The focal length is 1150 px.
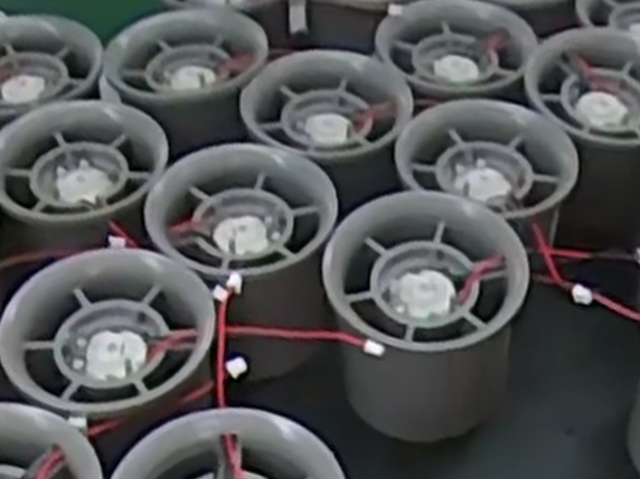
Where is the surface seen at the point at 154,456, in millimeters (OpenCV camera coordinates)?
(-40, 53, 284)

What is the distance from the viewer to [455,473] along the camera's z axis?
341mm

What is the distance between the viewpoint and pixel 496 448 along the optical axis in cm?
34.6

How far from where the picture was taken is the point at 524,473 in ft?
1.124

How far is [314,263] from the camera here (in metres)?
0.338

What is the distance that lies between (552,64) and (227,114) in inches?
4.48

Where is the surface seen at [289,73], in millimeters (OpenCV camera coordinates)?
(-10, -57, 397)

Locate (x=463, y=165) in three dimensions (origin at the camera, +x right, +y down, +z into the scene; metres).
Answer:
(0.047, -0.024, 0.375)

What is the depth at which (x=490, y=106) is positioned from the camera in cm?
38.0

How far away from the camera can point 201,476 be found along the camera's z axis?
28.4 centimetres

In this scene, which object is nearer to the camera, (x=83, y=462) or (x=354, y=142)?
(x=83, y=462)

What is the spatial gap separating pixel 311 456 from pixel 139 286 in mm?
76

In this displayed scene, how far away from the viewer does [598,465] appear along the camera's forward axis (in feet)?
1.134

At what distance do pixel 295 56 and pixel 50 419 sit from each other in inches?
6.50

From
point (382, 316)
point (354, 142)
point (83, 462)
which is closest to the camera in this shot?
point (83, 462)

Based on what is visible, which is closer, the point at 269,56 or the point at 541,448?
the point at 541,448

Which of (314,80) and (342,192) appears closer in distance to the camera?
(342,192)

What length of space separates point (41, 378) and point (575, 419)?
0.159 metres

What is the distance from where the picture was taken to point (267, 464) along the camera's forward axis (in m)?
0.290

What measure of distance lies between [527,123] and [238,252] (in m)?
0.106

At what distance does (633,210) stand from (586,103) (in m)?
0.040

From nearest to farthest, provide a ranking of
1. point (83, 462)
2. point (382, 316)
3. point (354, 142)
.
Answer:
point (83, 462), point (382, 316), point (354, 142)

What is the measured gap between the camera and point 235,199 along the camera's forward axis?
1.174ft
